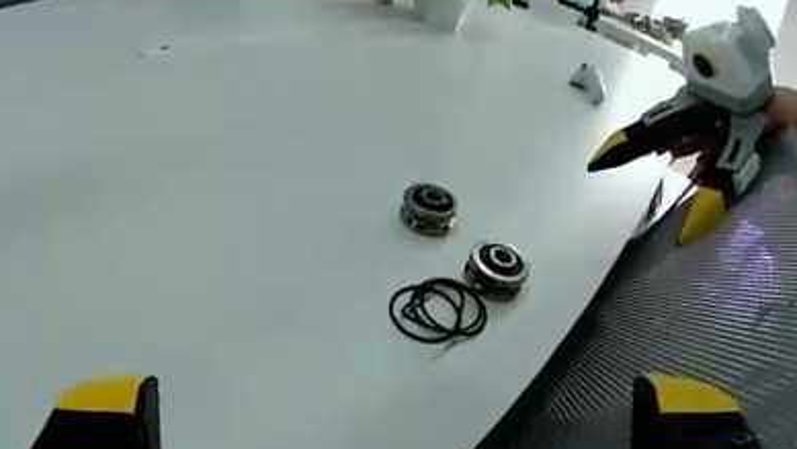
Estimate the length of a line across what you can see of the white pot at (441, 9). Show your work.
True span: about 13.0 cm
Opposite edges: (414, 5), (470, 5)
Span in pixels = 470 - 414 = 56 px
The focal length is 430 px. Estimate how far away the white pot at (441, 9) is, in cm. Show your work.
Depth = focal length * true span / span in pixels = 430 * 13.0 / 56 = 99.8 cm
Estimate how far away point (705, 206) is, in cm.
28.9
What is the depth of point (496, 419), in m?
0.200
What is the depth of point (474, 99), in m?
0.584
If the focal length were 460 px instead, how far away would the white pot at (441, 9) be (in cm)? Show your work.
Depth = focal length * true span / span in pixels = 460 * 13.0 / 56 = 106.8 cm
